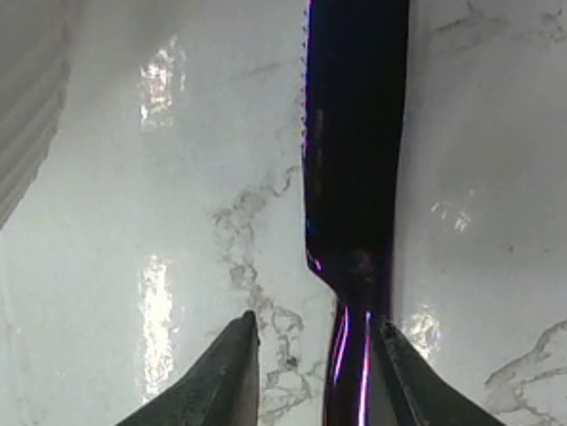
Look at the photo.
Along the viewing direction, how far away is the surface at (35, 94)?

11.2 cm

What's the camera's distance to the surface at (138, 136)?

16.0 cm

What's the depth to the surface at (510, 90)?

13.8 cm

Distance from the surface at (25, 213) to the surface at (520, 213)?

11.2 cm

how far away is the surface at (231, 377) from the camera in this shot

11.1 cm

